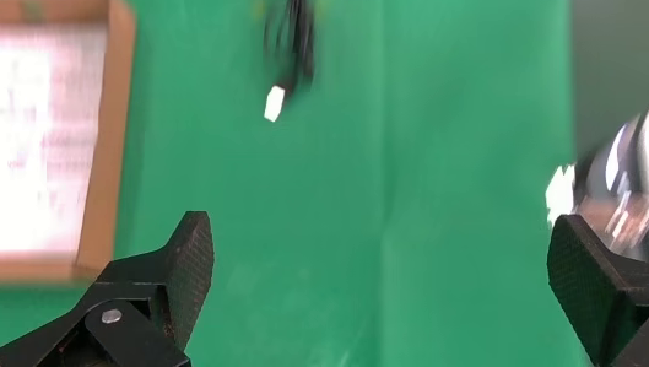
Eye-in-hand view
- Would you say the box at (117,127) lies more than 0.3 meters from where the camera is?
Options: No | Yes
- Yes
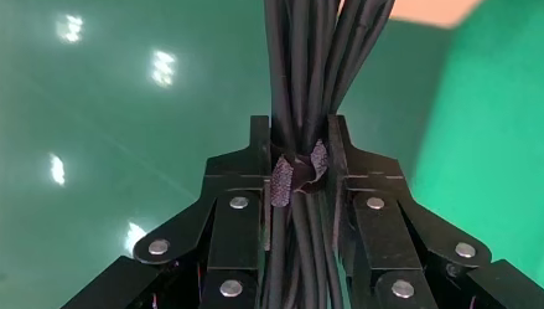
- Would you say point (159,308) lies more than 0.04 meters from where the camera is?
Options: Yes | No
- Yes
